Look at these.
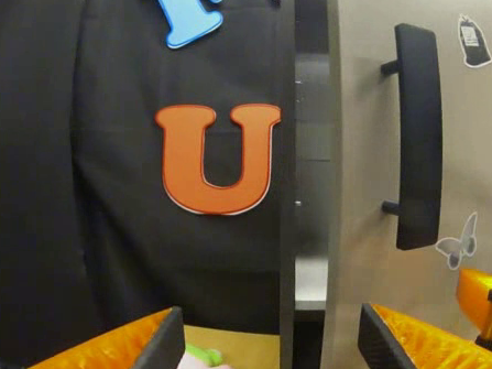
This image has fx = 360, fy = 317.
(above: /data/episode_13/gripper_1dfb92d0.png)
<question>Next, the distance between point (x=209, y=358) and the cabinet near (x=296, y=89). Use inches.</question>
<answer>21.1 in</answer>
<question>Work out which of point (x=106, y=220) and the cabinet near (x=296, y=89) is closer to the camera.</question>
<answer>the cabinet near (x=296, y=89)</answer>
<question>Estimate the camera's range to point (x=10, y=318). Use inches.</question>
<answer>25.8 in</answer>
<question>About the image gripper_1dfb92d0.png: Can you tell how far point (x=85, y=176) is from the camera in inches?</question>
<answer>34.4 in</answer>
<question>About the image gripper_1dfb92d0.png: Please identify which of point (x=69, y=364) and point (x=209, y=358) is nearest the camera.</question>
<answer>point (x=69, y=364)</answer>
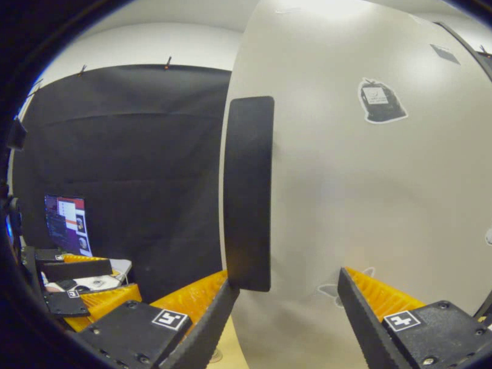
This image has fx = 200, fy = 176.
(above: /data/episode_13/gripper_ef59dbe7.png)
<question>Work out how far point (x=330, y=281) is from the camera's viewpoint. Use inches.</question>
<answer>5.4 in</answer>
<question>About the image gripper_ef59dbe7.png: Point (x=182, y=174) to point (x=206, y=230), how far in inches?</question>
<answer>12.9 in</answer>
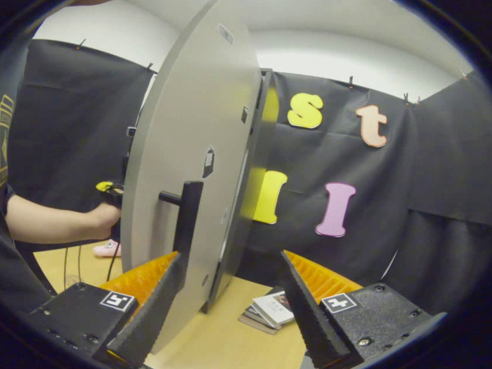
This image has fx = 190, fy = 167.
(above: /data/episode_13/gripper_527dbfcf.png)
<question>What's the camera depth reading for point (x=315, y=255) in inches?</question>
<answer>33.1 in</answer>
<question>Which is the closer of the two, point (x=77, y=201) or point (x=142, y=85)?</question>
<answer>point (x=77, y=201)</answer>
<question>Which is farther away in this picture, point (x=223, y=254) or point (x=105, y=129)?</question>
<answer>point (x=105, y=129)</answer>
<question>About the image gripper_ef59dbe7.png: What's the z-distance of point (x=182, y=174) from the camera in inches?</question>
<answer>36.1 in</answer>
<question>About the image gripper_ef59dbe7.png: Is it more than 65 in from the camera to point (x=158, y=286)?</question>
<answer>no</answer>
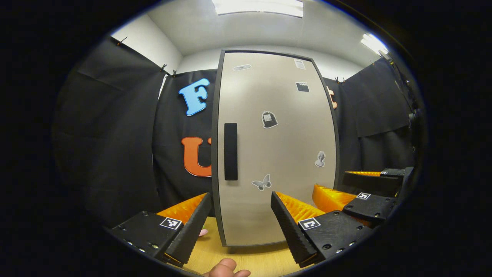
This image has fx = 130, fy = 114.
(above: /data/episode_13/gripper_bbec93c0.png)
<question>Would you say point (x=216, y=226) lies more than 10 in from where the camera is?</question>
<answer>yes</answer>
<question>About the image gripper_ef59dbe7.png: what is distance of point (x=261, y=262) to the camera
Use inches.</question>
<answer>4.6 in</answer>
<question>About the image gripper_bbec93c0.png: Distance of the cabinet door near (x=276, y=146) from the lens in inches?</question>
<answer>11.4 in</answer>
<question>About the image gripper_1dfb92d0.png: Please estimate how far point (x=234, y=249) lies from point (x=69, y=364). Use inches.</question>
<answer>29.1 in</answer>
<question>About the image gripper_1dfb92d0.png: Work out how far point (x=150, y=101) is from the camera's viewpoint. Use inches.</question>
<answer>33.6 in</answer>
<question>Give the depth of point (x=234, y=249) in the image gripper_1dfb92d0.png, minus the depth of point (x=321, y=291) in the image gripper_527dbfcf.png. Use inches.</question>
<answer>29.1 in</answer>
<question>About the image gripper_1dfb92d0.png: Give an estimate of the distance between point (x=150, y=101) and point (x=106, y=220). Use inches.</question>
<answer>14.8 in</answer>
